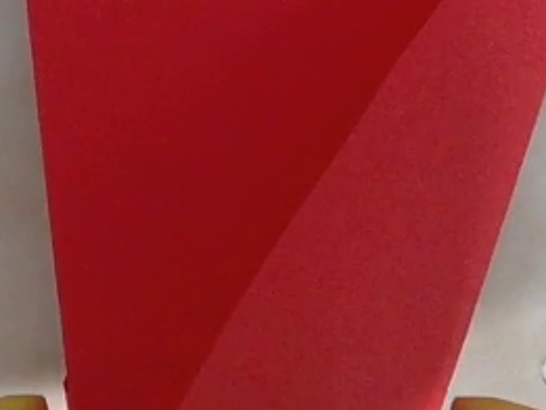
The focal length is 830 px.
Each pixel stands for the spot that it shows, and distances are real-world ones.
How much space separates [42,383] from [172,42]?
51 mm

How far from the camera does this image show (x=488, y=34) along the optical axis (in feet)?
0.319

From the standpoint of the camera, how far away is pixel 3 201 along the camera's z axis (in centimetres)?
10.8

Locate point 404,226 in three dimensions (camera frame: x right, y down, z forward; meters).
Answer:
(0.015, 0.002, 0.098)

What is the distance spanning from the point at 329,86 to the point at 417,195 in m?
0.019

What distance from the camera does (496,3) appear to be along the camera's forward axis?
0.318 feet

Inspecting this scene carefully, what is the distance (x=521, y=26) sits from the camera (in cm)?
10.1

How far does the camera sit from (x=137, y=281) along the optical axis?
107 mm

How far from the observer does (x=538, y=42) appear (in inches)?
4.12

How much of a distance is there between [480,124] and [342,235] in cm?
2.4

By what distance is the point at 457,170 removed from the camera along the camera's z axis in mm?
101

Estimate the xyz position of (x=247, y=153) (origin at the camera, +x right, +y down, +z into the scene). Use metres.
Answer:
(-0.003, -0.007, 0.106)

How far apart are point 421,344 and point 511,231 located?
0.091 ft

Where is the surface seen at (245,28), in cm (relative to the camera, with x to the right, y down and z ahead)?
(-0.3, -2.2, 10.2)

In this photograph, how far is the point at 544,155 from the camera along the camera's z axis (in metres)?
0.122

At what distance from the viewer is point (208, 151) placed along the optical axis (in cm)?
10.5
